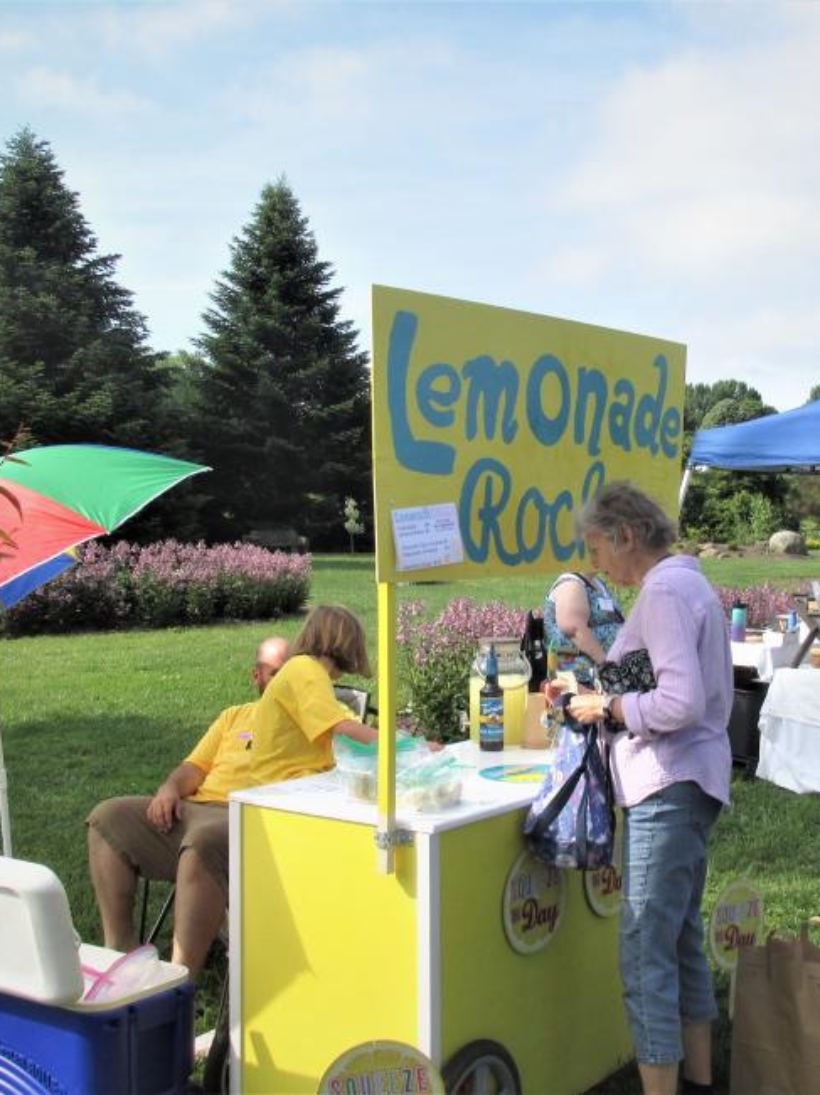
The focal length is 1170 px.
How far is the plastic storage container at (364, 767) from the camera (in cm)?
318.8
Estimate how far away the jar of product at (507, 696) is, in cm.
399.4
